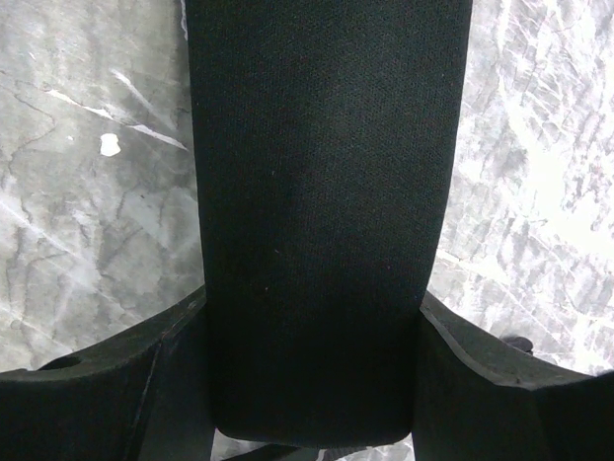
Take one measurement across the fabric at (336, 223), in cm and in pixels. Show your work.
Real size ≈ 6.2 cm
Endpoints: (200, 223), (441, 223)
Size in the image = 441 − 200 = 241 px
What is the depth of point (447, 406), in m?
0.09
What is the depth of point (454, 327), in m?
0.10
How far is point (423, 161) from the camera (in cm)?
10.5
